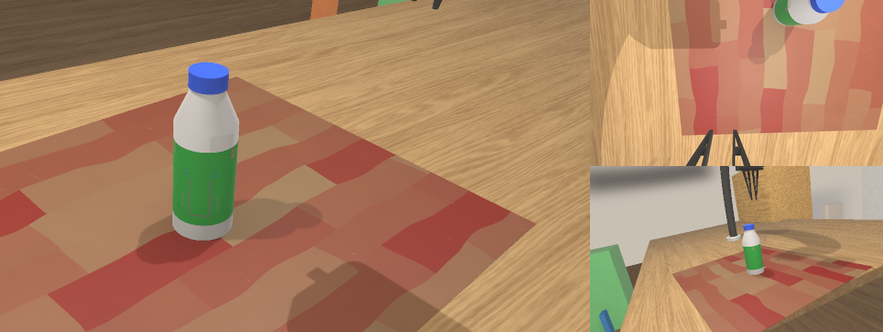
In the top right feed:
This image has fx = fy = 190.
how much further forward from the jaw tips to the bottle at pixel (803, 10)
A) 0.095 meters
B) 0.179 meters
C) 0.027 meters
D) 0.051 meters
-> A)
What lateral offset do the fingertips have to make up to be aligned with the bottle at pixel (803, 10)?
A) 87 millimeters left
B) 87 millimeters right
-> B)
